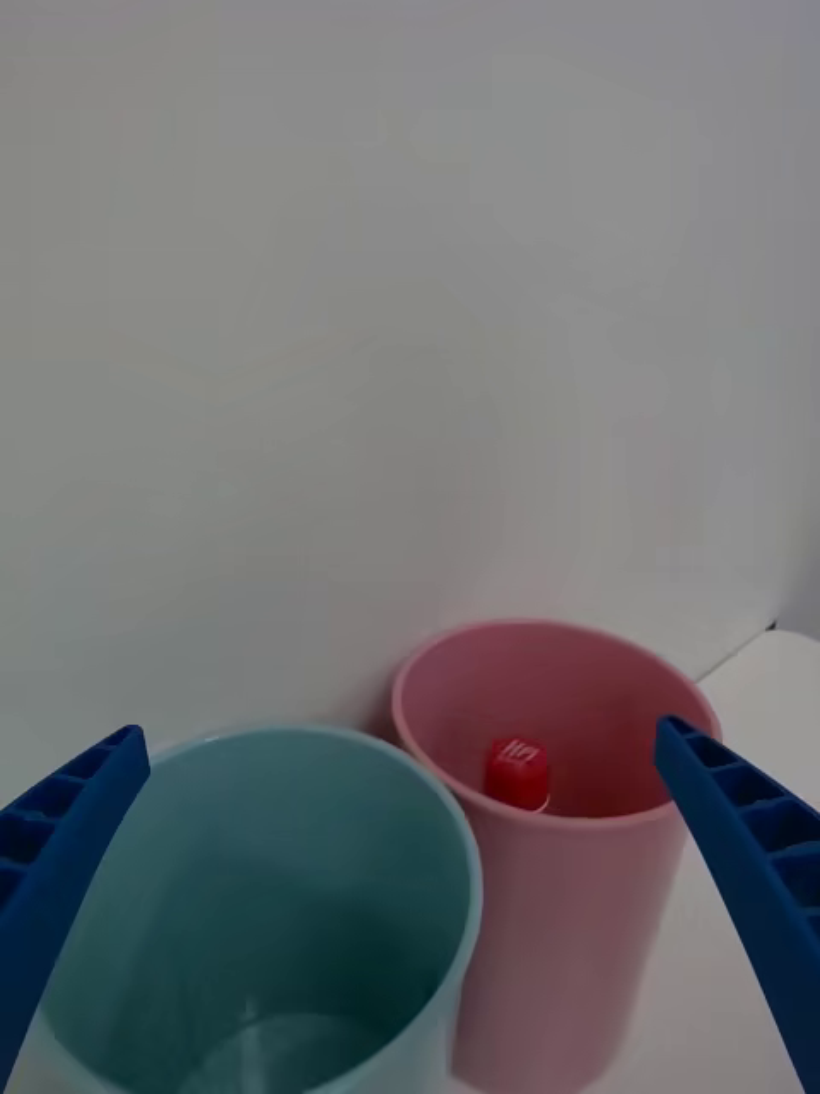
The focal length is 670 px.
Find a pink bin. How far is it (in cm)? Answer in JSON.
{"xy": [571, 917], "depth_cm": 30.2}
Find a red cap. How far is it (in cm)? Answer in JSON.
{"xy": [521, 773], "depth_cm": 38.3}
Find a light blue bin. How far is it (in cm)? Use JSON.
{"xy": [265, 910], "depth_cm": 34.1}
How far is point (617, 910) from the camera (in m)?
0.308
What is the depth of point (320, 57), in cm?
24.7
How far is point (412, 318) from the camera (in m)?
0.314
